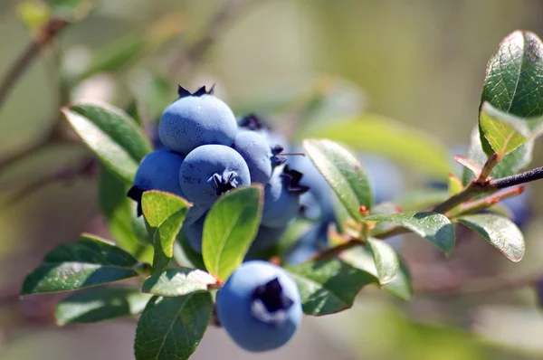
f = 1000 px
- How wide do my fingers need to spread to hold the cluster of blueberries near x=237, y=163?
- 0.024 m
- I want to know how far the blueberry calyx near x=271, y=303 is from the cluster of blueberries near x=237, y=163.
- 0.016 m
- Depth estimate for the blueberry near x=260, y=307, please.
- 0.108 m
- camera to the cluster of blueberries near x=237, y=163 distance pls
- 0.109 m
